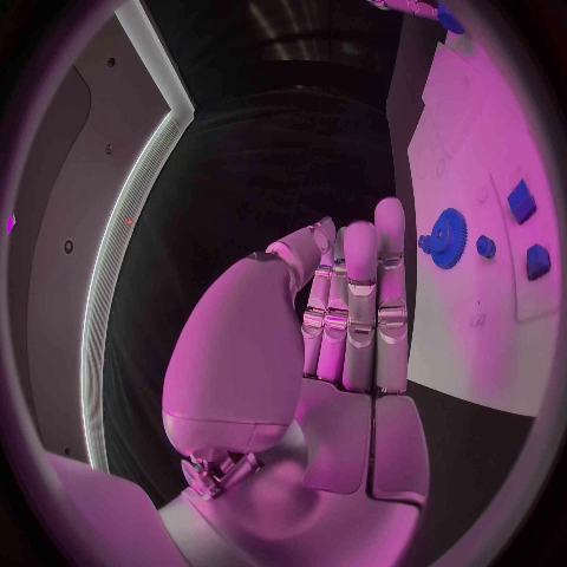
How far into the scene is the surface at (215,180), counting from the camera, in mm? Maybe 786 millimetres.
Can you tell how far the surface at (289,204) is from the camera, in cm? 65.3 centimetres, roughly.
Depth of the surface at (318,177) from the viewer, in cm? It's 65.9 centimetres away.
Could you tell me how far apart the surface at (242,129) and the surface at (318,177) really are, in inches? Approximately 25.9 inches.
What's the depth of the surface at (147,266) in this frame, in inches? That's 30.0 inches.
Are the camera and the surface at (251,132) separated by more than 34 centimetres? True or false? true
